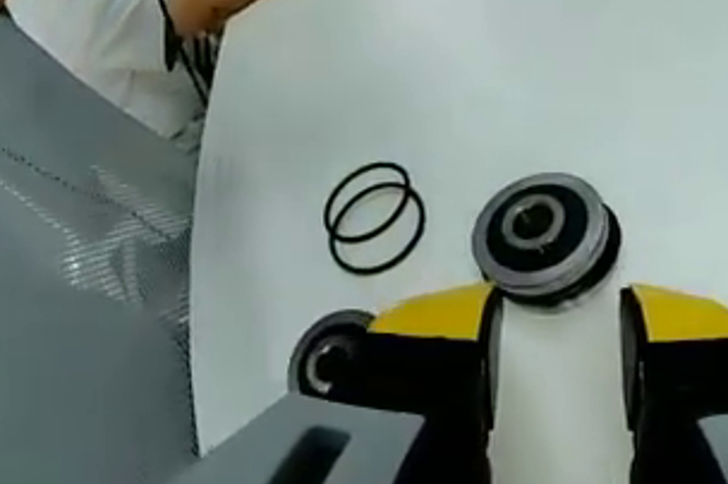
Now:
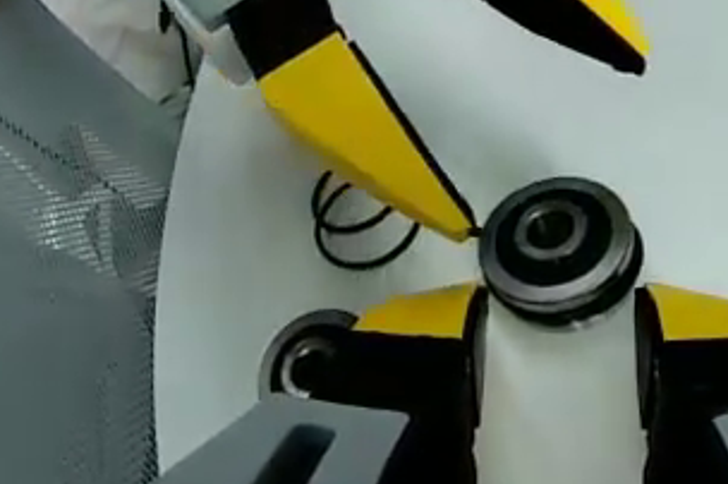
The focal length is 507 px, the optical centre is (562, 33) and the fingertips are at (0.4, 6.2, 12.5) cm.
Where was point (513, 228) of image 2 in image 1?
[500, 222]
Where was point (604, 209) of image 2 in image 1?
[581, 199]
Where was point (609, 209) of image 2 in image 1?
[585, 199]
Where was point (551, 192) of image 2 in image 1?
[533, 188]
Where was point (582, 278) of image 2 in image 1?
[563, 262]
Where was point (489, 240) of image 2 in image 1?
[480, 235]
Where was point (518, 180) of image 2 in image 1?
[503, 179]
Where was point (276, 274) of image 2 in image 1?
[297, 282]
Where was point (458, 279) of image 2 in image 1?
[464, 280]
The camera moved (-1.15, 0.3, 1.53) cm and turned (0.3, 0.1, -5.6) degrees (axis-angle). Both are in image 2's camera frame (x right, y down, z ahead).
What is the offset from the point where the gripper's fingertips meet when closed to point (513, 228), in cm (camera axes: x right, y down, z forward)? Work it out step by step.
Same point in image 1: (500, 222)
Lens distortion: too large to triangulate
Depth ~ 13.2 cm
Right of the camera ~ -1.4 cm
Down from the camera ~ 5.4 cm
From the fingertips = (right, down, depth) - fingertips = (-1.4, 5.4, 13.2) - (0.4, 6.2, 12.5) = (-1.8, -0.8, 0.7) cm
Would the fingertips close on that exact spot? maybe
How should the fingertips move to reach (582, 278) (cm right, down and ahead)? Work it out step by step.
Same point in image 1: (563, 262)
Lens distortion: too large to triangulate
Depth ~ 11.5 cm
Right of the camera ~ 0.5 cm
Down from the camera ~ 6.1 cm
From the fingertips = (right, down, depth) - fingertips = (0.5, 6.1, 11.5) - (0.4, 6.2, 12.5) = (0.1, -0.1, -1.0) cm
Would the fingertips close on that exact spot? yes
